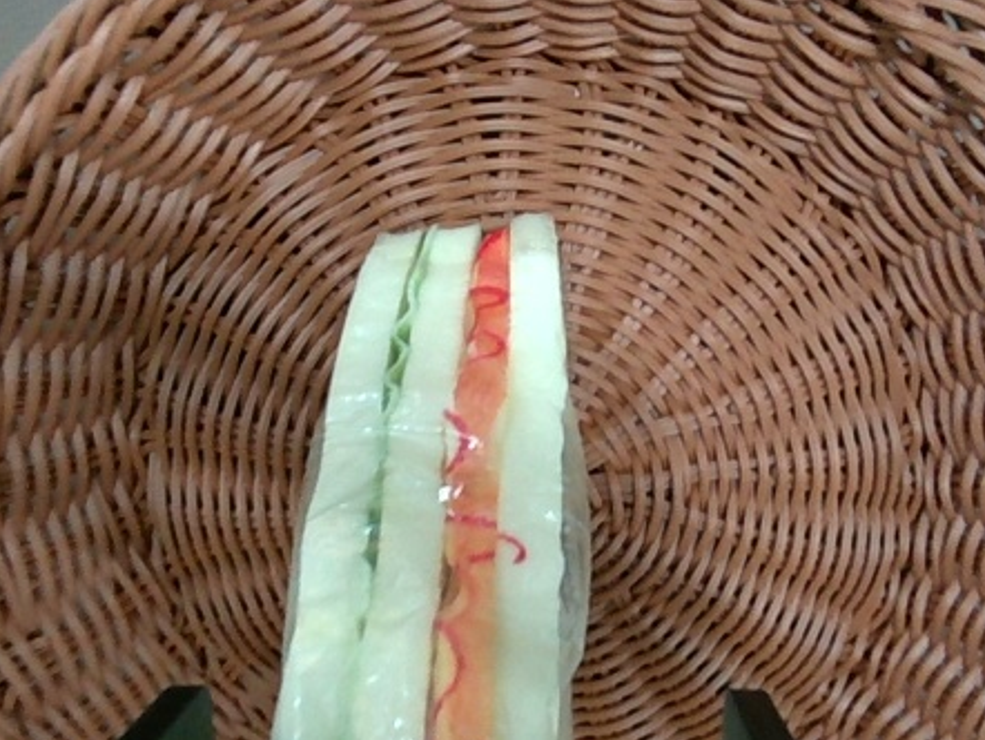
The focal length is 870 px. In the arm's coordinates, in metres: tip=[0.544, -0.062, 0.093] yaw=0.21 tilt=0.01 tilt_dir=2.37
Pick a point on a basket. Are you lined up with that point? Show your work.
Basket: at (872, 368)
Where the gripper would land: (474, 703)
Offset right in the picture ≈ 0.102 m
Offset up in the picture ≈ 0.055 m
Picture right, in the arm's axes = (cos(yaw), sin(yaw)) = (cos(0.21), sin(0.21)) = (0.978, 0.208)
Picture up, in the arm's axes = (-sin(yaw), cos(yaw)) = (-0.208, 0.978)
Move = offset right * picture right + offset up * picture up = 0.102 * (0.978, 0.208) + 0.055 * (-0.208, 0.978) = (0.088, 0.075) m
New position = tip + move = (0.544, -0.062) + (0.088, 0.075) = (0.632, 0.013) m
Length of the move = sqrt(0.088^2 + 0.075^2) = 0.116 m
Lined up (within 0.02 m)? 0.116 >= 0.02, so no
